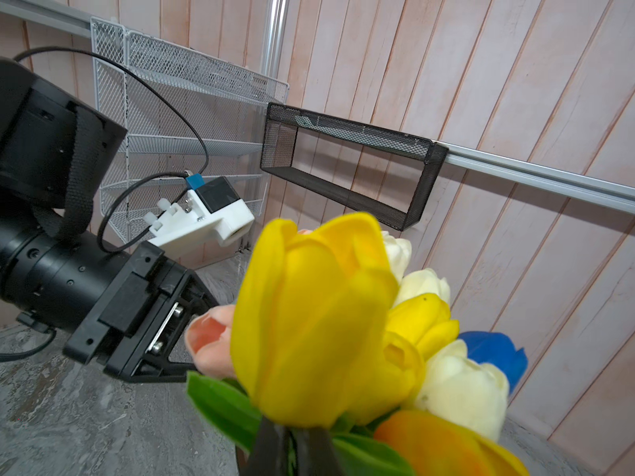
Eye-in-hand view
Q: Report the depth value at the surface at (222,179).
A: About 8.7 inches.
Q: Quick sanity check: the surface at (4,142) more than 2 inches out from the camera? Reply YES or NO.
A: YES.
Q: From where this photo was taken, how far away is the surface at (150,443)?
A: About 12.4 inches.
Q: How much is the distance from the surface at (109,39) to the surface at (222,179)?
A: About 14.3 inches.
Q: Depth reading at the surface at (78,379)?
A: About 13.9 inches.
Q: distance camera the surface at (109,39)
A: About 14.6 inches.
